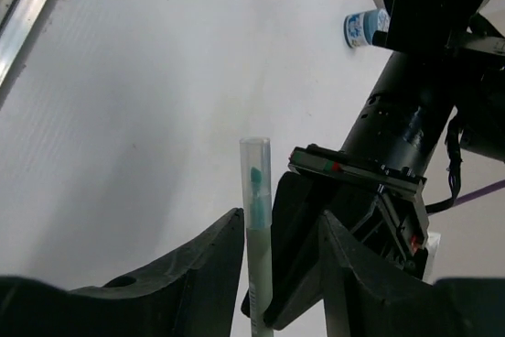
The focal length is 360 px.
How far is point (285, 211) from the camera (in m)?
0.19
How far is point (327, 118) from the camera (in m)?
0.66
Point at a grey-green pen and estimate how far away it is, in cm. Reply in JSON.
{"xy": [254, 149], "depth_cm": 14.4}
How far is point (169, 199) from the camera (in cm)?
38.6
